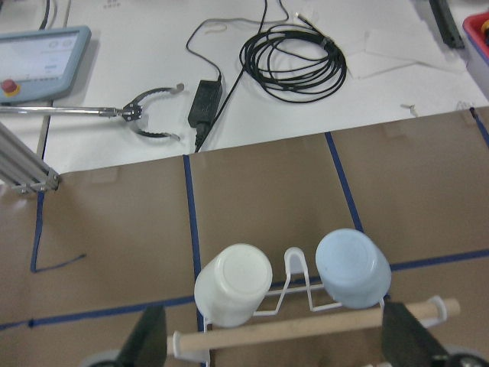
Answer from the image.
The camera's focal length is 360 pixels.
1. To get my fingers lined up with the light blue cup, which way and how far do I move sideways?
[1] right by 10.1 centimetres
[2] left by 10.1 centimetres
[1]
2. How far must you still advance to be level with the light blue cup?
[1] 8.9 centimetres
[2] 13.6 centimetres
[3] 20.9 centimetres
[3]
